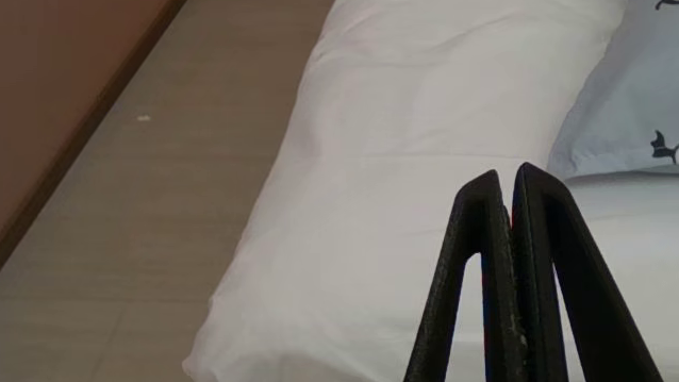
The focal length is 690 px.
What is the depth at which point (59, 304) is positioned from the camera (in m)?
1.270

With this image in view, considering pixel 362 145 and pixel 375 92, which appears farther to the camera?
pixel 375 92

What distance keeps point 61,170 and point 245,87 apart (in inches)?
17.41

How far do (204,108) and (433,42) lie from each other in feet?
3.541

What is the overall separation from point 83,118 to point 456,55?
1189 mm

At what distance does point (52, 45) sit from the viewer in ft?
5.027

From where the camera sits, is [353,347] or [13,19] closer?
[353,347]

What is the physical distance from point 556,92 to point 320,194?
0.220 metres

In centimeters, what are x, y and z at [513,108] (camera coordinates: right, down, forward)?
(14.4, -6.9, 55.6)

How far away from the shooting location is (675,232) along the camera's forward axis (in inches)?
17.02

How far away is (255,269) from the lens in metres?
0.484

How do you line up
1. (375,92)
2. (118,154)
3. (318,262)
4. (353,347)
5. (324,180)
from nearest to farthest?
(353,347) < (318,262) < (324,180) < (375,92) < (118,154)

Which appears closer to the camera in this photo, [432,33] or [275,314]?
[275,314]

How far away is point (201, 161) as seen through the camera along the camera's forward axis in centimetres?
151.8

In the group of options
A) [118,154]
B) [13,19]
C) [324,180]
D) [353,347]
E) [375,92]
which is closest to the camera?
[353,347]

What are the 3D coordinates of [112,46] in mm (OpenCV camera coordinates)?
(-529, -342, 1750)

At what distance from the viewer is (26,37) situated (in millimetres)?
1455

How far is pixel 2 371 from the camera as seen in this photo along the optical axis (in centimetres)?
118.6

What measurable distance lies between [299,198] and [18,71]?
1.104 m

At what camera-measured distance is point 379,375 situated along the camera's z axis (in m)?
0.441

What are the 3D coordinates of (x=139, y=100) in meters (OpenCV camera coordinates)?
(-0.460, -0.211, 1.721)

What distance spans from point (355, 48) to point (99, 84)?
1.171 m

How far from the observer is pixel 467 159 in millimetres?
515
